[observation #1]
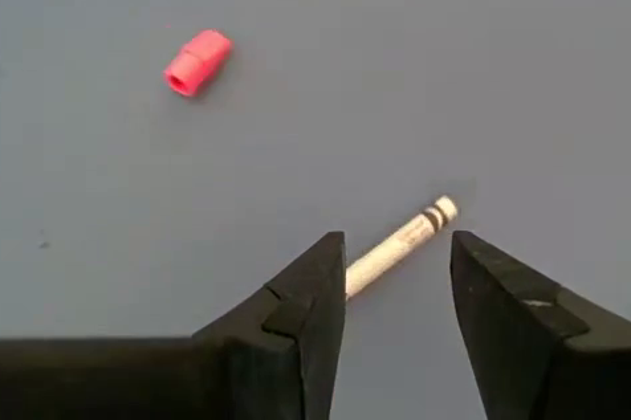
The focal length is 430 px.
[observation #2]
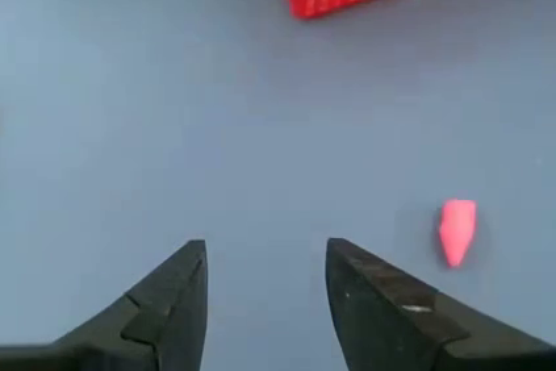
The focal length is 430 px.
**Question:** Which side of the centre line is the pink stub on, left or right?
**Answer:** right

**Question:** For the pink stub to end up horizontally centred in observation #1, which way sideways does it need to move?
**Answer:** right

